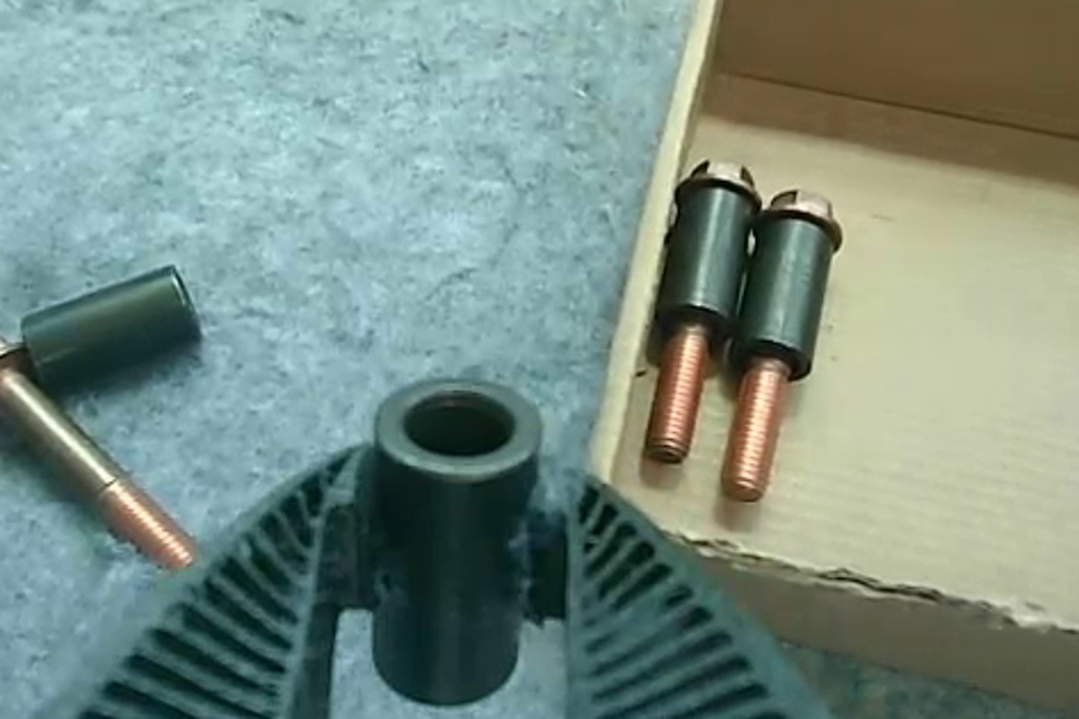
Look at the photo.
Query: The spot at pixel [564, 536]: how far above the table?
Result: Its height is 0.099 m.
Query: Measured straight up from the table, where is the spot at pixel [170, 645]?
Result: It's 0.114 m up.
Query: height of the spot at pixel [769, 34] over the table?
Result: It's 0.019 m up.
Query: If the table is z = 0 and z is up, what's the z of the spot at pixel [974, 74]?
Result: It's 0.018 m up.
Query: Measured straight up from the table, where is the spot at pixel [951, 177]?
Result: Its height is 0.000 m.
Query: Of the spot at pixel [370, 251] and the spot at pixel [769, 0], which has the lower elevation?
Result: It's the spot at pixel [370, 251].
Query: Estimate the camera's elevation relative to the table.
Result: It's 0.208 m up.
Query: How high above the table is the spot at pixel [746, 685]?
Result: It's 0.117 m up.
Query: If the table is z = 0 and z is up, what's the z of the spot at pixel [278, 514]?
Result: It's 0.103 m up.
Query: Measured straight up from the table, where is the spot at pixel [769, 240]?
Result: Its height is 0.016 m.
